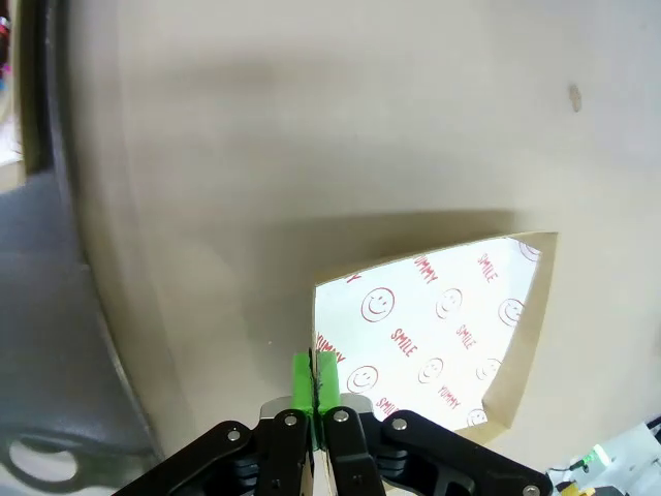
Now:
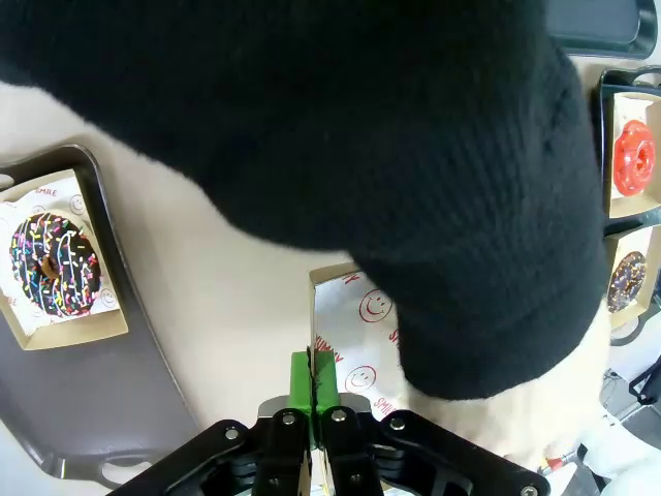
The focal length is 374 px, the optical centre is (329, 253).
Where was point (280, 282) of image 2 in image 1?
[345, 139]
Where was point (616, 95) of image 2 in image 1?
out of view
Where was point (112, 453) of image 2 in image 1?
[18, 427]
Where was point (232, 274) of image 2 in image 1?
[255, 104]
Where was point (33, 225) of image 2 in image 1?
out of view
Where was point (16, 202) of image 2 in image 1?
out of view
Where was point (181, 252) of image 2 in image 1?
[166, 49]
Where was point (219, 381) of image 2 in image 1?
[188, 335]
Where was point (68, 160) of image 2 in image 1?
out of view
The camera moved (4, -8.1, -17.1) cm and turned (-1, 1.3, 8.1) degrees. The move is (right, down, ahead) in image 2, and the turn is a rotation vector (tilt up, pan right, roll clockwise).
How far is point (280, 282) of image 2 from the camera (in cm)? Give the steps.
Same point in image 1: (345, 139)
Lens distortion: small
Without the rotation = (345, 139) rotated by (1, -1.3, -8.1) degrees = (320, 131)
Disparity in y = 131 - 282 = -151 px
Pixels from centre = 131 - 253 = -122 px
Depth = (focal length * move down - pixels from centre * move ahead) / disparity = (374 * (-8.1) - (-122) * (-17.1)) / (-151) = (-3029.4 - 2086.2) / (-151) = -5115.6 / (-151) = 33.9 cm
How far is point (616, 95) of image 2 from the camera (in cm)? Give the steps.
Same point in image 1: out of view, so can't triangulate
Depth: about 28.6 cm
